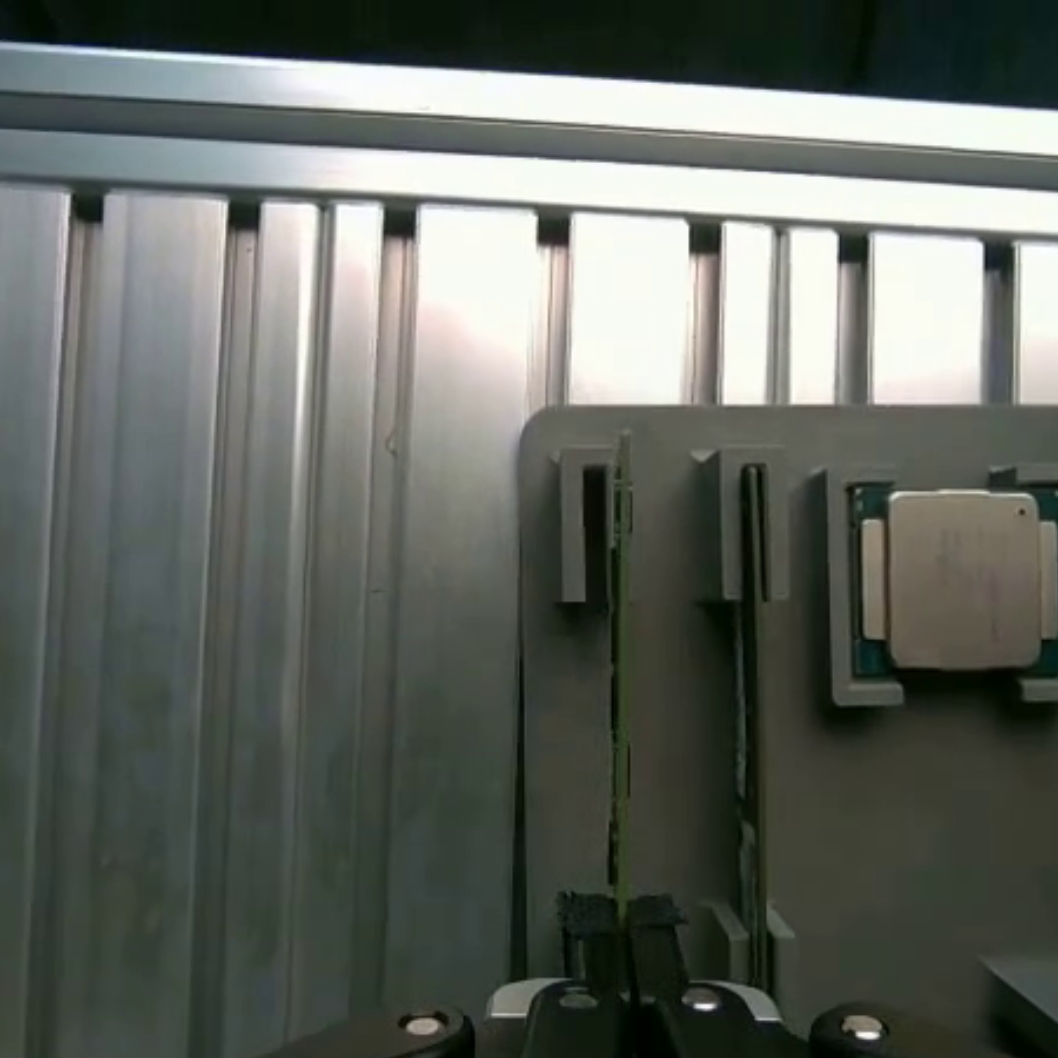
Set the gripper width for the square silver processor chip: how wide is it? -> 37mm
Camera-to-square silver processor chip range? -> 219mm
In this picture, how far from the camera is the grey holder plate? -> 231mm
